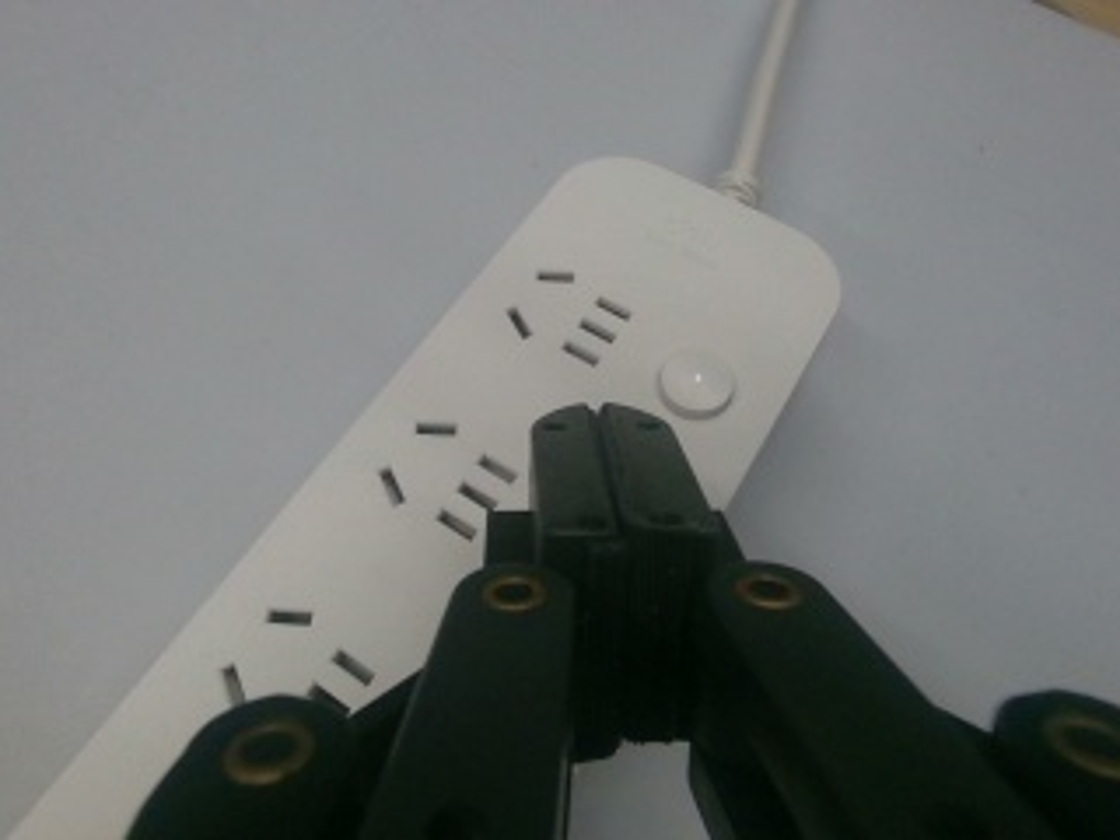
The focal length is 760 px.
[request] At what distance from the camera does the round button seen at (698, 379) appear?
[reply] The camera sees the round button seen at (698, 379) at a depth of 144 mm.
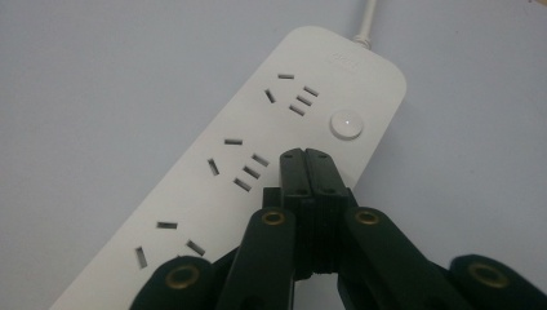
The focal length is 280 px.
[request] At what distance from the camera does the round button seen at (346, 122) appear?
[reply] The camera sees the round button seen at (346, 122) at a depth of 123 mm.
